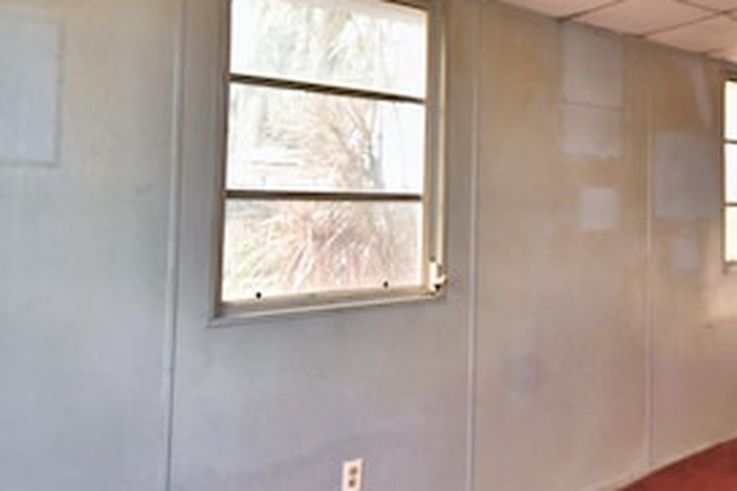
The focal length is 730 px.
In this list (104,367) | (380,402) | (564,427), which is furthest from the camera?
(564,427)

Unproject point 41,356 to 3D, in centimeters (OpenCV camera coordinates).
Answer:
(-85, 29, 235)

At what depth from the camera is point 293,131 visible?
8.83 feet

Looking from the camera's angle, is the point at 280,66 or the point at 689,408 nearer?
the point at 280,66

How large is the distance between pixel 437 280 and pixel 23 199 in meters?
1.39

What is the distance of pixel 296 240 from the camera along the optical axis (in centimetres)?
273

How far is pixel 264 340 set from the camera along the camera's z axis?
2.64 meters

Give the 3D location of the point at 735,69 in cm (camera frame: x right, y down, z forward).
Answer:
(229, -109, 411)

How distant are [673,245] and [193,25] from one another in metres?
2.66

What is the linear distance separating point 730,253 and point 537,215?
1.77 m

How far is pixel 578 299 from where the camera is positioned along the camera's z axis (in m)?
3.39

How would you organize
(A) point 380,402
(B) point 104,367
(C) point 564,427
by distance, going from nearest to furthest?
(B) point 104,367
(A) point 380,402
(C) point 564,427

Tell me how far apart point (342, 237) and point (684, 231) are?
209 cm

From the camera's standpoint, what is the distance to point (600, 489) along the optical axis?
353 cm

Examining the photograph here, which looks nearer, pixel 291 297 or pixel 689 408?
pixel 291 297

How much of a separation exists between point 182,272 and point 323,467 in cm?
86

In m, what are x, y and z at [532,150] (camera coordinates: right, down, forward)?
(0.74, -0.43, 3.19)

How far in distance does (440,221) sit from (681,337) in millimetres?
1794

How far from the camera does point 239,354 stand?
2.61 meters

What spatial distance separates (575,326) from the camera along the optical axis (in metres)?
3.39

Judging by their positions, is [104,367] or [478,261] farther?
[478,261]

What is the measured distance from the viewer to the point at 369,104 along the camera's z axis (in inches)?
111

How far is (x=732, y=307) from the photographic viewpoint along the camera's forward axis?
4108 millimetres
